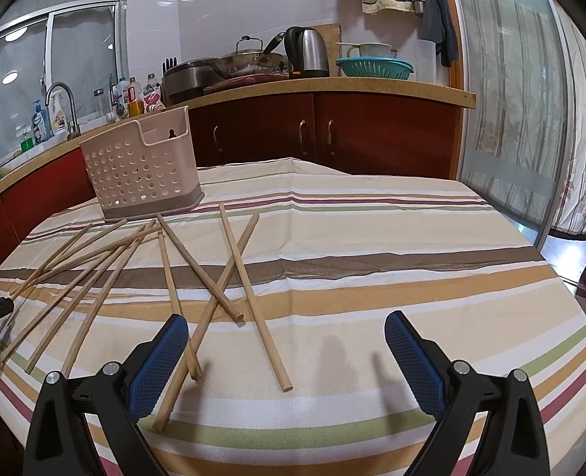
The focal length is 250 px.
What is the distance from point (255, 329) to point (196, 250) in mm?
121

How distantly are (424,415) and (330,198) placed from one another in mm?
274

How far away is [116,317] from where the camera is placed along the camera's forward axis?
16.1 cm

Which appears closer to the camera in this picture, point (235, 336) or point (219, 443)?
point (219, 443)

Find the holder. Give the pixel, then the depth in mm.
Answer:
(141, 168), 279 mm

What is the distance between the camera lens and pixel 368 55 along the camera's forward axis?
71.7cm

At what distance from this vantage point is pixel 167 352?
8.3 centimetres

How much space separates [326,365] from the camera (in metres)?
0.128

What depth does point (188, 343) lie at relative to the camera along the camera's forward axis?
14.1cm

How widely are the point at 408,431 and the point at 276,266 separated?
0.161m

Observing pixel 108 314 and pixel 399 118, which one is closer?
pixel 108 314

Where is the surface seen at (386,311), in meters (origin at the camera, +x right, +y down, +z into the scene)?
(0.067, 0.051, 0.159)

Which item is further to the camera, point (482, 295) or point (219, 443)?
point (482, 295)

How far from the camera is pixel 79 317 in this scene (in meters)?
0.155

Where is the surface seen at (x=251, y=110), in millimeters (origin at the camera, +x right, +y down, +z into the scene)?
(-127, -404, 686)

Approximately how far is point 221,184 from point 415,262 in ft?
1.069

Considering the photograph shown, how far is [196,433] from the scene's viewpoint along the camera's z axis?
0.091 m

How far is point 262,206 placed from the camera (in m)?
0.307
